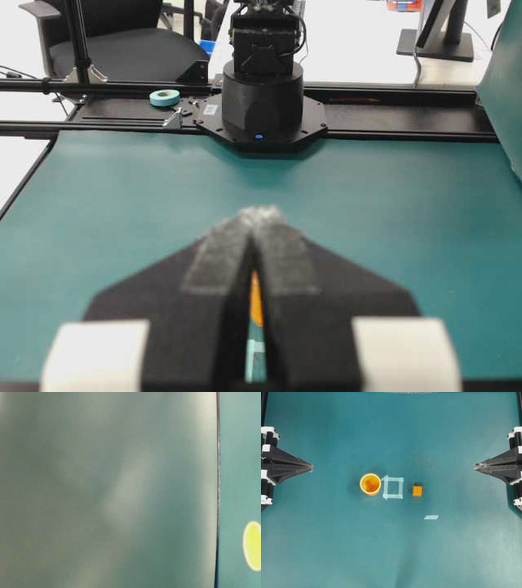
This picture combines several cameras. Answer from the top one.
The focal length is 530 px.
Along the camera's viewing axis, the point at x=70, y=241 is 59.2 centimetres out.
The point at x=32, y=215 sits 62.7 centimetres from the camera.
In camera coordinates, the point at x=319, y=46 has a depth of 114.7 centimetres.
Ranking the point at x=286, y=217 and the point at x=372, y=28 by depth, the farther comes out as the point at x=372, y=28.
Between the point at x=327, y=41 and the point at x=459, y=253, the one closer to the camera is the point at x=459, y=253.
Measured in 3D, the distance from the point at x=459, y=253 to the point at x=327, y=41 is 71.4 centimetres.
The point at x=372, y=28 and the point at x=319, y=46 are 19.6 centimetres apart.
